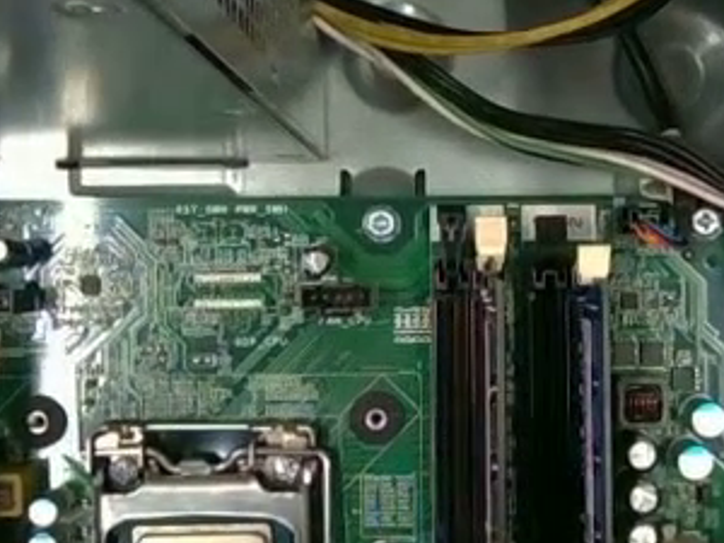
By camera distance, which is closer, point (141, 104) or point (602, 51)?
point (141, 104)

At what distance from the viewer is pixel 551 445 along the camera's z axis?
20.5 centimetres

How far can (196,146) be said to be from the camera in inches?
7.82

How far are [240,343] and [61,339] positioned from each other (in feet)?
0.131

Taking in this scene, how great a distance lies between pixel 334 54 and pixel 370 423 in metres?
0.086

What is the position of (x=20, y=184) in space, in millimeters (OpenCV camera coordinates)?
(-78, -20, 226)

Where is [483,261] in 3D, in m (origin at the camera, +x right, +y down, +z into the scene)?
(0.027, -0.002, 0.207)

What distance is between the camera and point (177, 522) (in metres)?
0.214

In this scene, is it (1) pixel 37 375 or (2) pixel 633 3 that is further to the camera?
(1) pixel 37 375

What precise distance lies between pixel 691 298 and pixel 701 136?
0.039m

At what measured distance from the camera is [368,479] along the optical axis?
216 mm

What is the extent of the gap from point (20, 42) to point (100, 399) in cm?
13.1

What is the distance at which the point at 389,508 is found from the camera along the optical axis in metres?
0.216

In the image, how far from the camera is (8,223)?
0.221 m

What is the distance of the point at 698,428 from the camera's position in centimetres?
20.3

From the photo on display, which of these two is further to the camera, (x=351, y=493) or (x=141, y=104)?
(x=351, y=493)

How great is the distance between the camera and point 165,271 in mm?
219
